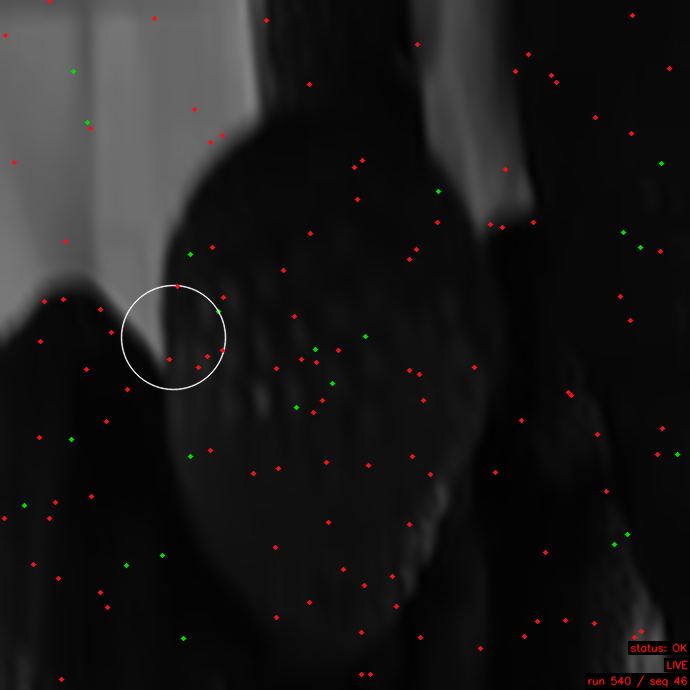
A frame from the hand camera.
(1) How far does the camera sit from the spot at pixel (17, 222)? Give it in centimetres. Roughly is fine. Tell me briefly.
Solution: Around 115 cm.
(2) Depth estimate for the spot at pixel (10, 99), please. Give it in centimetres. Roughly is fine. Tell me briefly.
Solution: It's about 113 cm away.
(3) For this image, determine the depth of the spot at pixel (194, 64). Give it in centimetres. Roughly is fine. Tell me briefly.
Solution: Close to 137 cm.
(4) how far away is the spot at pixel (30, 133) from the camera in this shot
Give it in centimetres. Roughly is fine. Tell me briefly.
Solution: About 115 cm from the camera.
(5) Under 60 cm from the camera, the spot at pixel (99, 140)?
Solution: nope
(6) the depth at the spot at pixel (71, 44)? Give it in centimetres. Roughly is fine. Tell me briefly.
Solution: 119 cm or so.
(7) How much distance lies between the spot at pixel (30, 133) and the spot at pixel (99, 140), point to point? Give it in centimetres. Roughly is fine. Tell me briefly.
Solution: About 11 cm apart.
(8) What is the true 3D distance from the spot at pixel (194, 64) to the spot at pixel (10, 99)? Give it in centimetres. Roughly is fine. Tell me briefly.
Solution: It comes to 34 cm.
